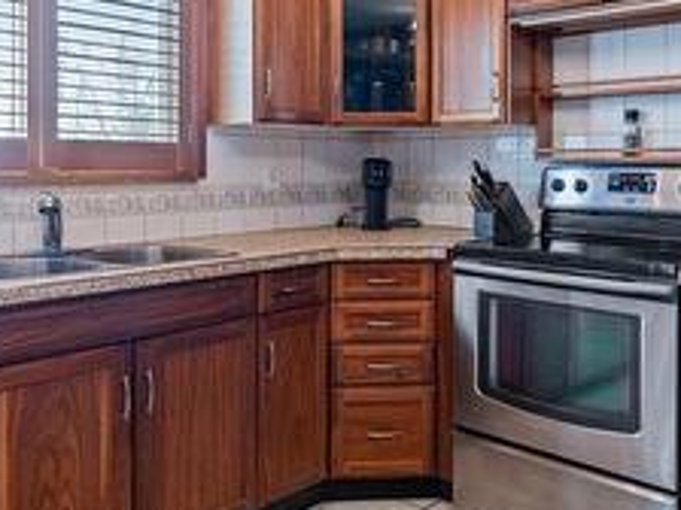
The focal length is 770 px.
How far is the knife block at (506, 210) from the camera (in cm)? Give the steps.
Endpoints: (502, 180), (502, 246)
Actual size ≈ 24.3 cm
Size in the image = 246 - 180 = 66 px
Distance from the camera = focal length * actual size / size in the image = 770 * 24.3 / 66 = 283.5 cm
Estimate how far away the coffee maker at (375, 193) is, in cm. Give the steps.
Endpoints: (376, 156), (376, 230)
Actual size ≈ 30.6 cm
Size in the image = 230 - 156 = 74 px
Distance from the camera = focal length * actual size / size in the image = 770 * 30.6 / 74 = 318.4 cm
